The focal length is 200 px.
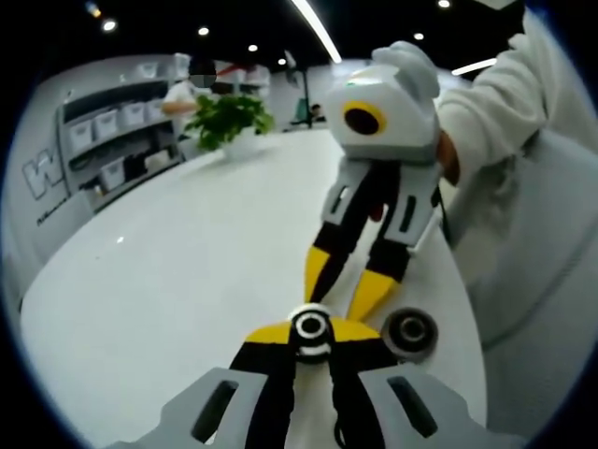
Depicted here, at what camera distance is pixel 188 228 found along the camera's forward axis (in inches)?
11.49

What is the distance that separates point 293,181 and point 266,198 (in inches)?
3.62

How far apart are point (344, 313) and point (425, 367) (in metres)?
0.080

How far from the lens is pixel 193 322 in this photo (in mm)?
144

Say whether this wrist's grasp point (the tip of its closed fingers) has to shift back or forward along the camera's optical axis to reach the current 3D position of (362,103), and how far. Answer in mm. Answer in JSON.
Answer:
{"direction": "back", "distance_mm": 20}

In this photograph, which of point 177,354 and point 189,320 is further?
point 189,320

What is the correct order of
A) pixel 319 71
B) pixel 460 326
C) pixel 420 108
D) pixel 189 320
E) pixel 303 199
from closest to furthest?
pixel 420 108
pixel 460 326
pixel 189 320
pixel 303 199
pixel 319 71

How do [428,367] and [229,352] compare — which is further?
[229,352]

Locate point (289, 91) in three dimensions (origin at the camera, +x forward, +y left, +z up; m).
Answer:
(3.711, 0.377, 3.148)

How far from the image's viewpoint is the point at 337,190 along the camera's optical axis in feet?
0.529

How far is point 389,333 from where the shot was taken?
0.361 feet

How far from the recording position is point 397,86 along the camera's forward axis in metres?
0.082

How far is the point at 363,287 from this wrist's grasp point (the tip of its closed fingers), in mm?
40

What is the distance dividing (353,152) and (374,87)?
0.062 m

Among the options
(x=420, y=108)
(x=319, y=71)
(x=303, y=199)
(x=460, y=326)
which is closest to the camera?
(x=420, y=108)

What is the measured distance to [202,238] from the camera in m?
0.263

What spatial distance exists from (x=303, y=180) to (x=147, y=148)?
8.966ft

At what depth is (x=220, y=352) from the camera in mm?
121

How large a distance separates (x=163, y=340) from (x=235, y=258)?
0.408 feet

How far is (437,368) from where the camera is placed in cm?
9.1

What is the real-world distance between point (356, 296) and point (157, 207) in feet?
1.710

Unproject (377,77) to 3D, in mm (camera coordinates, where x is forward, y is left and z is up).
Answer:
(85, -42, 89)

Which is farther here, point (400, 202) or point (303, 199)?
point (303, 199)

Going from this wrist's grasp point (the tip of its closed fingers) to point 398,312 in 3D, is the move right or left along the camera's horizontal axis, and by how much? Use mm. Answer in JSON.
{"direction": "right", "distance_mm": 63}

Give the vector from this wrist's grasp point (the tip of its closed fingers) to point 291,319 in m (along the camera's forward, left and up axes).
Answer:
(0.013, 0.013, -0.004)

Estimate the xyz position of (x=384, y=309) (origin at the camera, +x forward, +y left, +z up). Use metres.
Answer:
(0.145, -0.065, -0.065)

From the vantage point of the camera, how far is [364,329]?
0.088m
